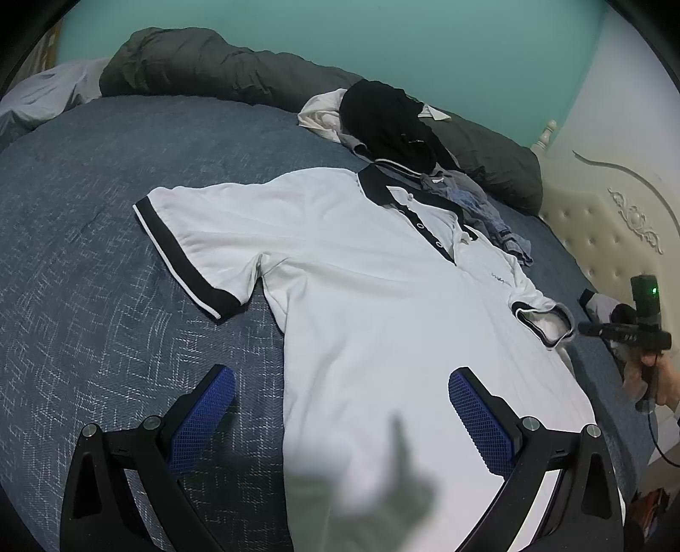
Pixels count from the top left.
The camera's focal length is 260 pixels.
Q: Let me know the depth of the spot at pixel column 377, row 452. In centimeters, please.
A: Around 13.6 centimeters
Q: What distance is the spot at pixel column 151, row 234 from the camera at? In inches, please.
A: Around 6.9 inches
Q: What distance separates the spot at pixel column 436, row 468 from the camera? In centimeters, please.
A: Around 13.8 centimeters
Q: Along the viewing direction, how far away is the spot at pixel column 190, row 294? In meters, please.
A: Around 0.161 meters
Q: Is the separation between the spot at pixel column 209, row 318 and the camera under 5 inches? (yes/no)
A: No
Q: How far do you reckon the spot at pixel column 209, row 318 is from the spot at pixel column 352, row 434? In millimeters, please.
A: Around 118 millimeters
